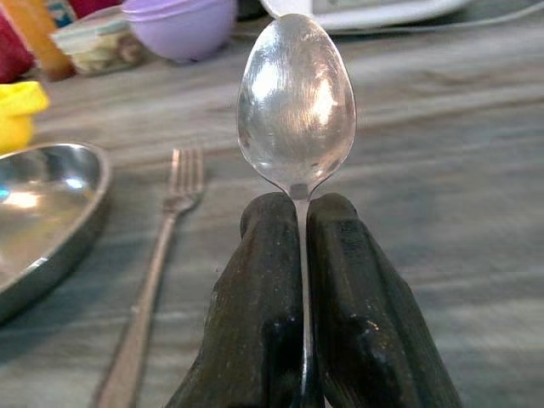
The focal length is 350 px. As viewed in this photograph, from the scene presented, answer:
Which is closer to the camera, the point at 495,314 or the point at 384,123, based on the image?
the point at 495,314

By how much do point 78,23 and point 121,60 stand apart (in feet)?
0.20

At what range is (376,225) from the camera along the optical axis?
0.16 m

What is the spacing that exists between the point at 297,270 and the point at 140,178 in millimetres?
185

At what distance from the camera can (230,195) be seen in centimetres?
19.4

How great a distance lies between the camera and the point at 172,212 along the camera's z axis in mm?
193

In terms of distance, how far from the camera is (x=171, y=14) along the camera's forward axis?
36.4cm

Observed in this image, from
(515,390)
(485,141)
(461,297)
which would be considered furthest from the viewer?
(485,141)

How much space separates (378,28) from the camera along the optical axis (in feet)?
1.13

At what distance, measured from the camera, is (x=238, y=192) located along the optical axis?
0.20 meters

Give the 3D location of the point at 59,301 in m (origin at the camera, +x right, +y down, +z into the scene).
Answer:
(-0.098, 0.048, 0.159)

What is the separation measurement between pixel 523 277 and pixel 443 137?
9.7cm

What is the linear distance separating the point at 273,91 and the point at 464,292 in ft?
0.33

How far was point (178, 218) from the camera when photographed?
18.7 centimetres

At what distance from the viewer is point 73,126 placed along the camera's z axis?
329mm

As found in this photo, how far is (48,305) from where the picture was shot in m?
0.16

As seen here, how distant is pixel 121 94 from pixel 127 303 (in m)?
0.28

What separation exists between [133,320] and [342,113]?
0.12 metres

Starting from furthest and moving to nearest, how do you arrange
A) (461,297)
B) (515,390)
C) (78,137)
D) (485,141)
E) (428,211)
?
(78,137) > (485,141) > (428,211) > (461,297) > (515,390)

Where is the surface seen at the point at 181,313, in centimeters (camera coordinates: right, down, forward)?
(-3.8, 4.7, 14.2)

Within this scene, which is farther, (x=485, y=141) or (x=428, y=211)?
(x=485, y=141)

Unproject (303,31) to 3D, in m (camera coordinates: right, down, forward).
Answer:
(0.010, -0.057, 0.118)
